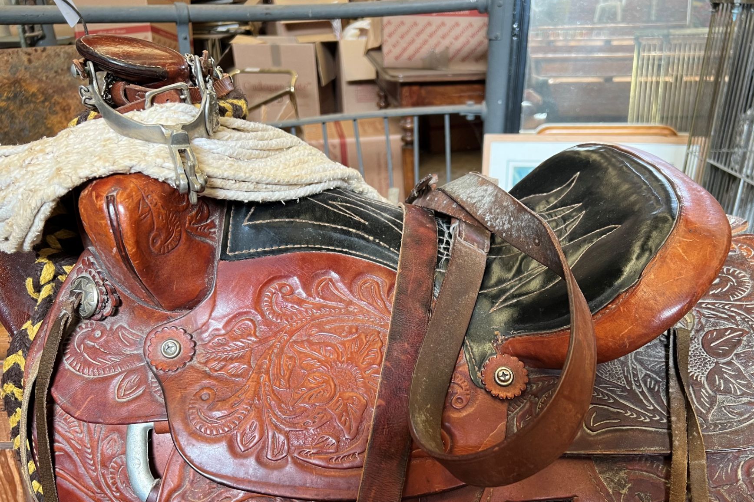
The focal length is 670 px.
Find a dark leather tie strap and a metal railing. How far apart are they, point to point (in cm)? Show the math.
Dark leather tie strap: pixel (455, 326), depth ≈ 60.8 cm
Metal railing: pixel (386, 117), depth ≈ 139.9 cm
Difference across the image ≈ 43.2 cm
Depth difference = 139.9 − 60.8 = 79.1 cm
Total distance = √(difference across the image² + depth difference²) = √(43.2² + 79.1²) = 90.1 cm
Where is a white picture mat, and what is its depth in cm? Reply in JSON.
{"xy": [544, 146], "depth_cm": 128.6}
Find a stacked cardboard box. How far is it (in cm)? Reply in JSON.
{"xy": [292, 59], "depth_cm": 172.0}
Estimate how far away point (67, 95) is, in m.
1.228
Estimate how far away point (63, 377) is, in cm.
61.5
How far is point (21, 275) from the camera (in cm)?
67.3
